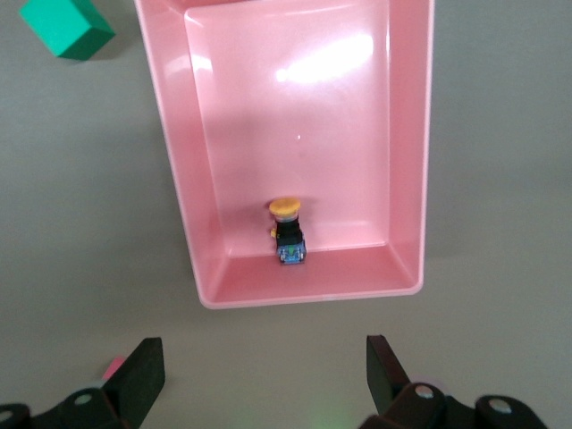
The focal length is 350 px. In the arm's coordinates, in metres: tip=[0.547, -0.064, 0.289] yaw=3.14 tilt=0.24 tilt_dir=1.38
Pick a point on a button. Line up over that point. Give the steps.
Button: at (288, 232)
Going straight down, the gripper lands at: (287, 184)
Offset right in the image ≈ 0.002 m
Offset up in the image ≈ -0.053 m
Image right, in the arm's axes = (cos(yaw), sin(yaw)) = (cos(3.14), sin(3.14)) = (-1.000, 0.002)
Image up, in the arm's axes = (-sin(yaw), cos(yaw)) = (-0.002, -1.000)
Move = offset right × image right + offset up × image up = 0.002 × (-1.000, 0.002) + (-0.053) × (-0.002, -1.000) = (-0.002, 0.053) m
New position = tip + move = (0.547, -0.064) + (-0.002, 0.053) = (0.545, -0.011) m
Distance to move = √((-0.002)² + 0.053²) = 0.053 m
Lined up to begin with (within 0.02 m)? 0.053 ≥ 0.02, so no
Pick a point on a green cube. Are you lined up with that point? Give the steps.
Green cube: at (67, 27)
Going straight down, the gripper lands at: (287, 184)
Offset right in the image ≈ -0.206 m
Offset up in the image ≈ 0.172 m
Image right, in the arm's axes = (cos(yaw), sin(yaw)) = (cos(3.14), sin(3.14)) = (-1.000, 0.002)
Image up, in the arm's axes = (-sin(yaw), cos(yaw)) = (-0.002, -1.000)
Move = offset right × image right + offset up × image up = -0.206 × (-1.000, 0.002) + 0.172 × (-0.002, -1.000) = (0.206, -0.172) m
New position = tip + move = (0.547, -0.064) + (0.206, -0.172) = (0.753, -0.236) m
Distance to move = √(0.206² + (-0.172)²) = 0.268 m
Lined up (within 0.02 m)? 0.268 ≥ 0.02, so no
